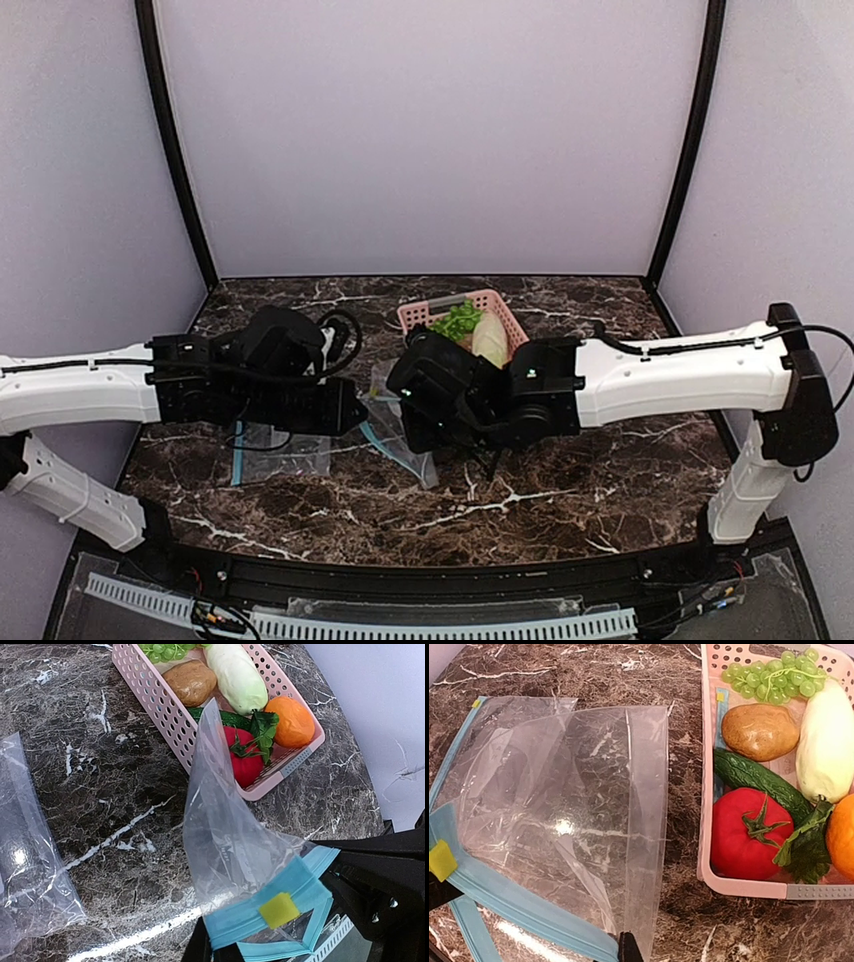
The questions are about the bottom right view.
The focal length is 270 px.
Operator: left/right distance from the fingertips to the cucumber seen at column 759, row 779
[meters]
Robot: 0.133 right
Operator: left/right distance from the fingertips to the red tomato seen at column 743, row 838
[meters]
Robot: 0.095 right
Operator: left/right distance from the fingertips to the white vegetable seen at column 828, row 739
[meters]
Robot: 0.198 right
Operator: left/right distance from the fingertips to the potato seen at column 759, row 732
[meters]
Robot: 0.138 right
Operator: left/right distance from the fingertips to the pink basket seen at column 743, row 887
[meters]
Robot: 0.084 right
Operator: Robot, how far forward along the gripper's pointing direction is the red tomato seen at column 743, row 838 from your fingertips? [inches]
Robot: 3.9
